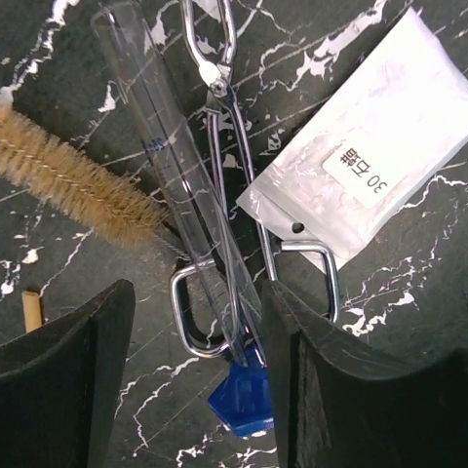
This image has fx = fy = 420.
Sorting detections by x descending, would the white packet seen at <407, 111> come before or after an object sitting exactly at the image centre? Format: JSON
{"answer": "before"}
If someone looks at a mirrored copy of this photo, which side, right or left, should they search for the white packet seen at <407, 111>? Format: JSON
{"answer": "left"}
